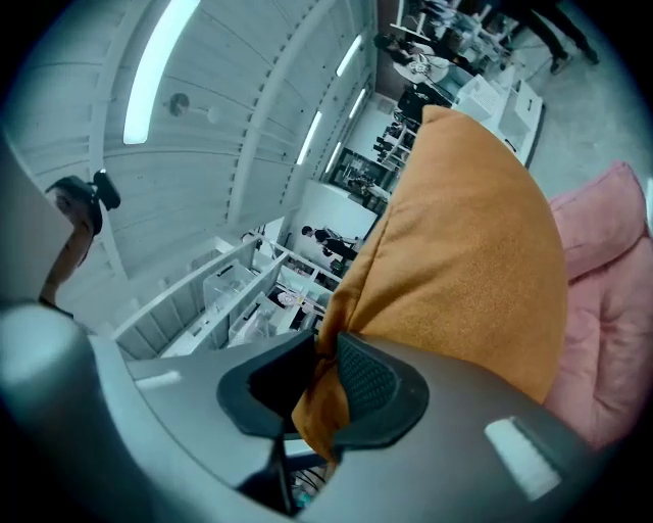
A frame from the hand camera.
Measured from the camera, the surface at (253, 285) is 49.3 inches away.
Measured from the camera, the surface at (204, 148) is 54.4 inches away.
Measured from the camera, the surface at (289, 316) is 47.4 inches away.
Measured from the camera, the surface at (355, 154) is 183.9 inches away.
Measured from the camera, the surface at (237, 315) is 46.1 inches away.
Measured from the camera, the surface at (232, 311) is 40.3 inches away.
